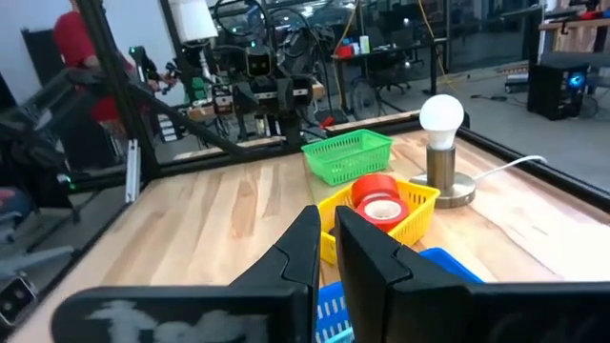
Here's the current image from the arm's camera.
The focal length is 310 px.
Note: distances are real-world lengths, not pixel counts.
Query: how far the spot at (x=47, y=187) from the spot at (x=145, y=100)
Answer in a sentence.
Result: That's roughly 35.6 cm.
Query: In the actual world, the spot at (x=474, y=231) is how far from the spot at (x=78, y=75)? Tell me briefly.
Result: Approximately 92.1 cm.
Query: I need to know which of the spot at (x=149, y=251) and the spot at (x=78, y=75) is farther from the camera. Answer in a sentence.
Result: The spot at (x=78, y=75) is deeper.
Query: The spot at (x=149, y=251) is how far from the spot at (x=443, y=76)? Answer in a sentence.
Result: I get 432.4 cm.
